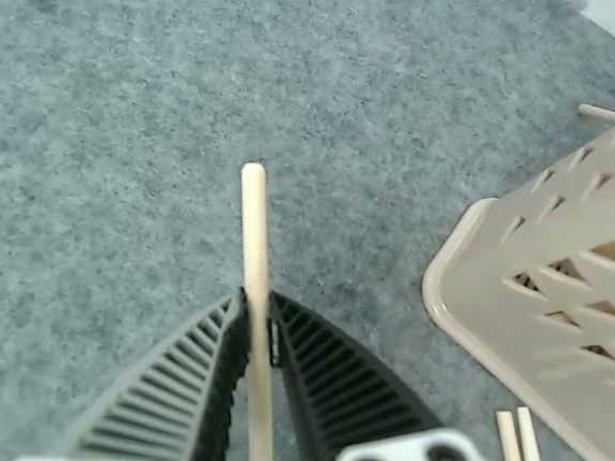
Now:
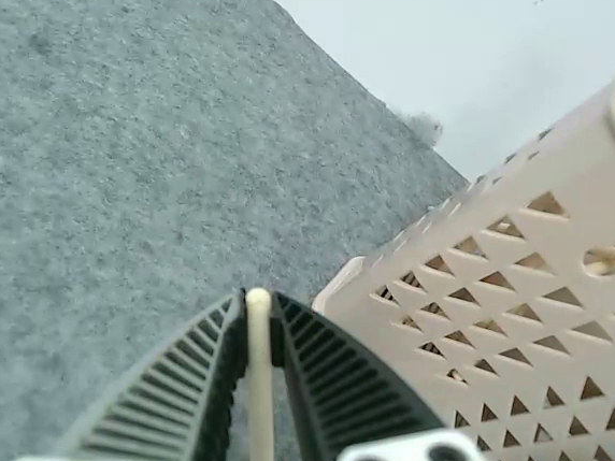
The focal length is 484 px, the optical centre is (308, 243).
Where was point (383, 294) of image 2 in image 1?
[523, 282]
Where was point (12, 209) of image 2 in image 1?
[39, 232]
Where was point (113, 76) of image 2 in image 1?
[137, 19]
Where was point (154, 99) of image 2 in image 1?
[192, 38]
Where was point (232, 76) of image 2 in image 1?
out of view
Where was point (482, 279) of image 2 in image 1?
out of view
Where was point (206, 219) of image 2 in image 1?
[276, 191]
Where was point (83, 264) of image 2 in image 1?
[132, 287]
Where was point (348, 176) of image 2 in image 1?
[461, 85]
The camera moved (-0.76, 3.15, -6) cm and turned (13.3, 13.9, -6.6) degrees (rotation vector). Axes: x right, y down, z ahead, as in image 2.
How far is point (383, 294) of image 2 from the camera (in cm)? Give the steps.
In image 1: (523, 282)
Lens distortion: small
With the camera's turn undone = (523, 282) rotated by (-13.3, -13.9, 6.6) degrees = (389, 410)
Parallax in y = 410 - 294 = 116 px
Pixels from centre = 410 - 243 = 167 px
Depth = (focal length * move down - pixels from centre * move ahead) / parallax = (484 * 3.15 - 167 * (-6)) / 116 = (1524.6 - (-1002)) / 116 = 2526.6 / 116 = 21.8 cm
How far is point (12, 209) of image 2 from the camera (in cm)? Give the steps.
In image 1: (39, 232)
Lens distortion: small
With the camera's turn undone = (39, 232) rotated by (-13.3, -13.9, 6.6) degrees = (-152, 309)
Parallax in x = -152 - 12 = -164 px
Pixels from centre = -152 - 308 = -460 px
Depth = (focal length * move right - pixels from centre * move ahead) / parallax = (484 * (-0.76) - (-460) * (-6)) / (-164) = (-367.84 - 2760) / (-164) = -3127.84 / (-164) = 19.1 cm
